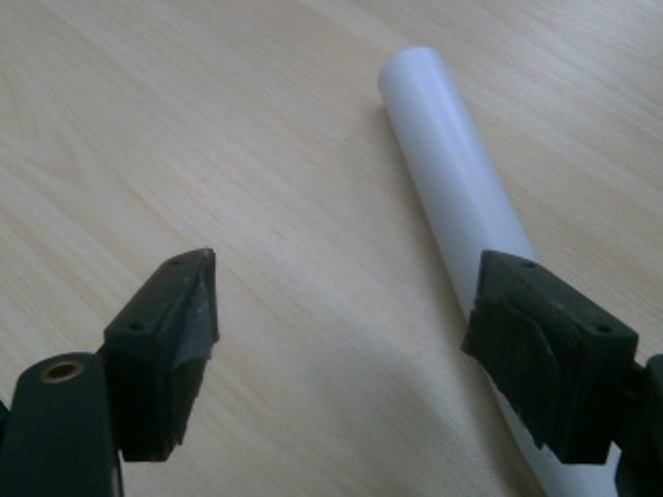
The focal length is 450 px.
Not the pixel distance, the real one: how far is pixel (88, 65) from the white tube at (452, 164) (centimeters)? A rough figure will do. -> 16
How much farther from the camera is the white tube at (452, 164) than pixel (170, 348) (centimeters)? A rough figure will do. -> 8
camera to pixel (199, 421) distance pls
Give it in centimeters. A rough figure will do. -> 13
